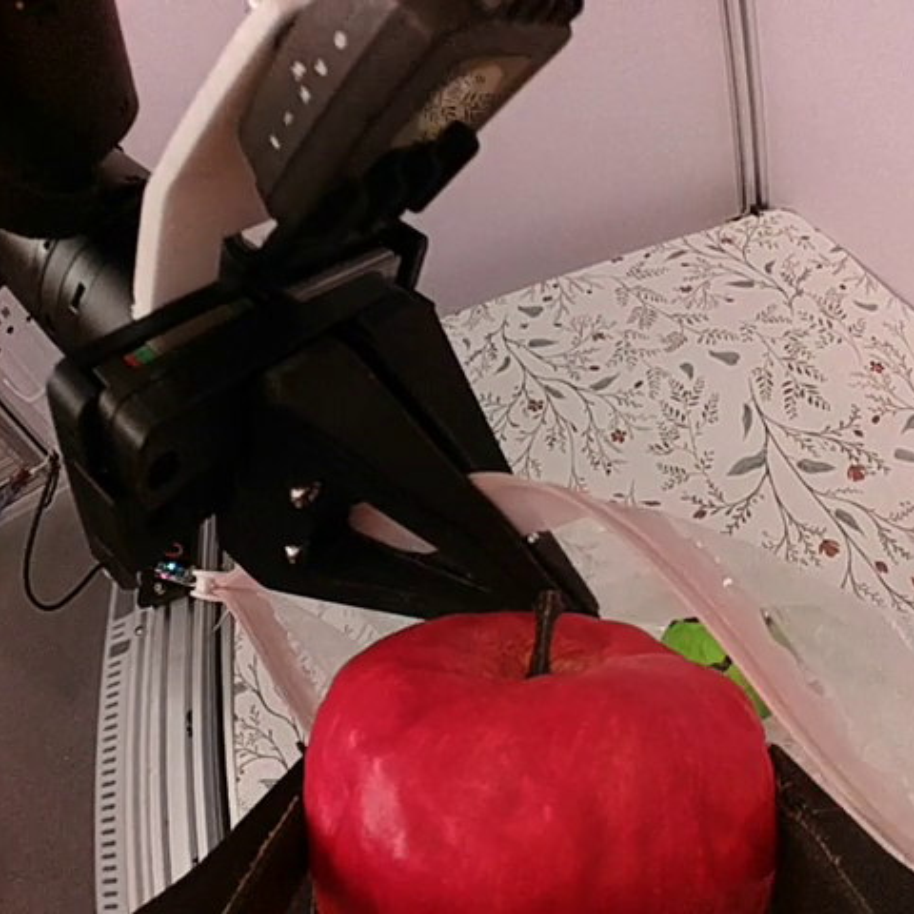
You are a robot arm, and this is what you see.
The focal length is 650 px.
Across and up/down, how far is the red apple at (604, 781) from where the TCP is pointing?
0.6cm to the right and 2.6cm up, then it's aligned.
